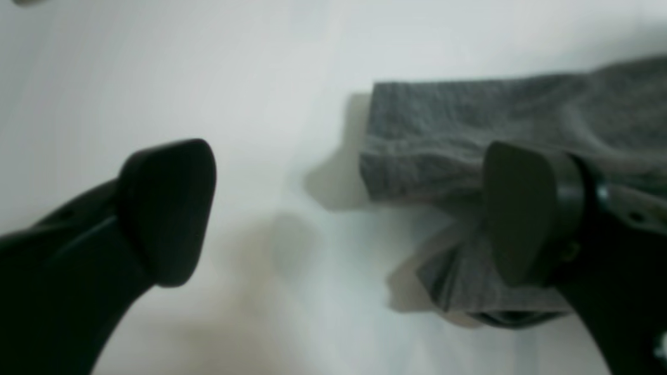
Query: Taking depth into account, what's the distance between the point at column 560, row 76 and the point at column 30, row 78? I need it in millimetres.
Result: That's roughly 413 millimetres.
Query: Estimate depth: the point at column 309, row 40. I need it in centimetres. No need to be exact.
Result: Estimated at 26 centimetres.
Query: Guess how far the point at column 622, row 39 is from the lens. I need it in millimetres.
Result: Estimated at 211 millimetres.
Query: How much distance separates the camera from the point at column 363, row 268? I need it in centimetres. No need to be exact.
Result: Its depth is about 19 centimetres.
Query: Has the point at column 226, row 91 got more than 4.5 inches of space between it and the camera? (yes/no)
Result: yes
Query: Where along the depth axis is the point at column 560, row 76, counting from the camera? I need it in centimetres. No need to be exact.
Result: That's 21 centimetres.
